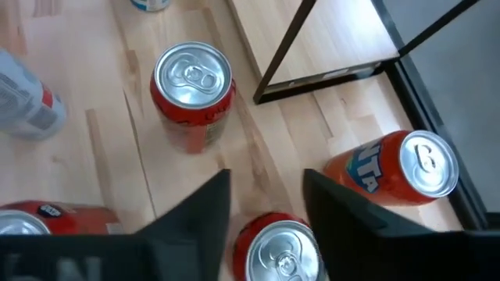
In a NumPy image array indexed as img[row, col] with row 0 at the top, is the row index of the white can seen at (32,108) smaller than that of the red can seen at (28,217)? Format: JSON
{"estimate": "yes"}
By the rule that equal-sized things look smaller with distance, which of two equal-sized objects at these positions would seem largest, the red can seen at (28,217) or the white can seen at (32,108)? Format: JSON
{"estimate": "the red can"}
